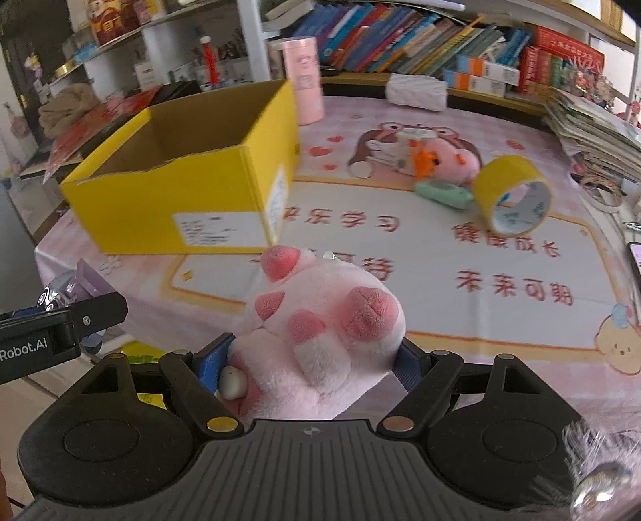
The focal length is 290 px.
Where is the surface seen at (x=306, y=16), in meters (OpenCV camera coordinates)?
(-0.006, -0.601, 0.535)

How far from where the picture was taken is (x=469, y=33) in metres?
0.440

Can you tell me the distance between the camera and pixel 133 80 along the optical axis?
3.130 ft

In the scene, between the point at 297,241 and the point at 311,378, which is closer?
the point at 311,378

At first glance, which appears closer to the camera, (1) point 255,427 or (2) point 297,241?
(1) point 255,427

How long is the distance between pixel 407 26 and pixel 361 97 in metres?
0.219

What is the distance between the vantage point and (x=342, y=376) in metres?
0.103

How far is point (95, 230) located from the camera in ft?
0.913

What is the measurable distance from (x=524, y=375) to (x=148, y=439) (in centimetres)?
9.9

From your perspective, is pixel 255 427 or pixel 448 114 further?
pixel 448 114

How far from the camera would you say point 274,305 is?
12.3 centimetres

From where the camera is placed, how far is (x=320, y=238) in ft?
0.969

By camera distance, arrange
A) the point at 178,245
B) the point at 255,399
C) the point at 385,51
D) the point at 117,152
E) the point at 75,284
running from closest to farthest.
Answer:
1. the point at 255,399
2. the point at 75,284
3. the point at 178,245
4. the point at 117,152
5. the point at 385,51

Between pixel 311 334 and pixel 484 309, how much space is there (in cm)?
18.8

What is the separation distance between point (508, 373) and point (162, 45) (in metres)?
1.114

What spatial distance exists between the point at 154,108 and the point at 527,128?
0.714 metres

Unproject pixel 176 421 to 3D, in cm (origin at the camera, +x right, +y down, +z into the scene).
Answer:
(-2.9, 3.4, 5.4)

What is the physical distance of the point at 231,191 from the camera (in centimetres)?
23.4

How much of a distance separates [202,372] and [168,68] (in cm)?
105.2

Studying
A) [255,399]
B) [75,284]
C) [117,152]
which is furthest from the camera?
[117,152]

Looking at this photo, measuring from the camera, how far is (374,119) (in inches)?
19.14

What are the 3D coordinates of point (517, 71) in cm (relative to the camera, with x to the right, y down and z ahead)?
(44.9, -41.8, 42.2)

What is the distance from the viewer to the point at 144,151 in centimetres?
38.0
